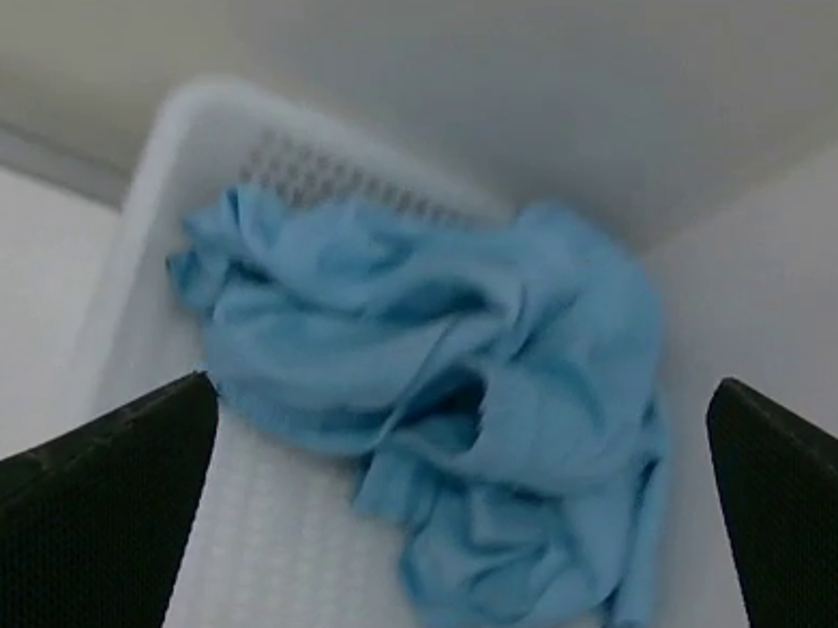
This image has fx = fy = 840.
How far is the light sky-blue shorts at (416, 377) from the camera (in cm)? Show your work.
True size: about 20.4 cm
Edge pixels: (404, 584), (427, 216)
Size in the image = sqrt((427 - 404)^2 + (584 - 216)^2) = 369 px
Depth = focal length * true size / size in the image = 840 * 20.4 / 369 = 46.4 cm
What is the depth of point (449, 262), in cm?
42.7
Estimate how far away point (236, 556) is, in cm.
42.5
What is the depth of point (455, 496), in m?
0.454
